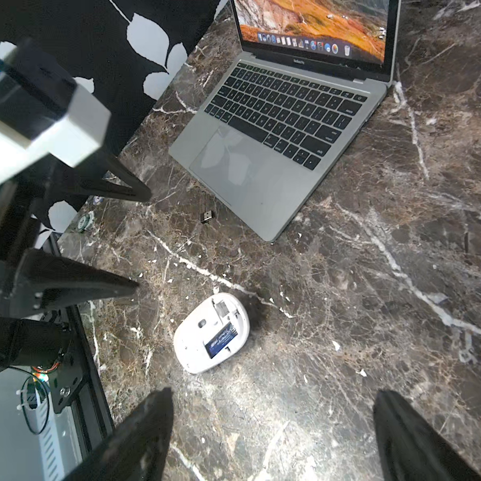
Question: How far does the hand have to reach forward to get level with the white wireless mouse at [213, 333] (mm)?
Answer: 146 millimeters

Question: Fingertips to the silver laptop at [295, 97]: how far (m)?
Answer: 0.369 meters

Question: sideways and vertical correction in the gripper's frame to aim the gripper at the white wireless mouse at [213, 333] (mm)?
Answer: 59 millimeters left / 108 millimeters down

